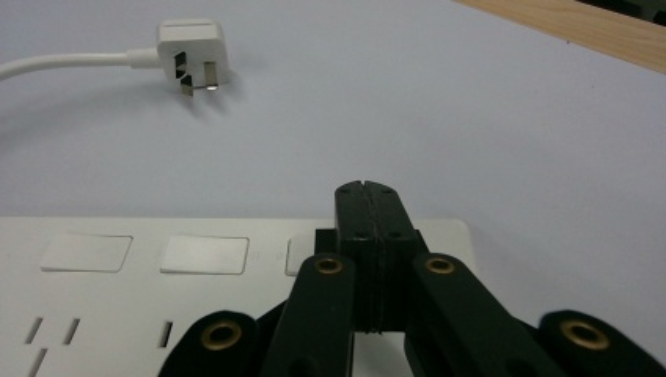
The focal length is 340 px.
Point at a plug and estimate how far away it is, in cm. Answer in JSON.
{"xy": [190, 38], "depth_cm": 17.8}
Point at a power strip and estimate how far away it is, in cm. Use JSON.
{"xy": [112, 281], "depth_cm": 11.5}
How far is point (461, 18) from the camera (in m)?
0.23
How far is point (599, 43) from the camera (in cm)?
24.4
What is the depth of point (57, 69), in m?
0.23
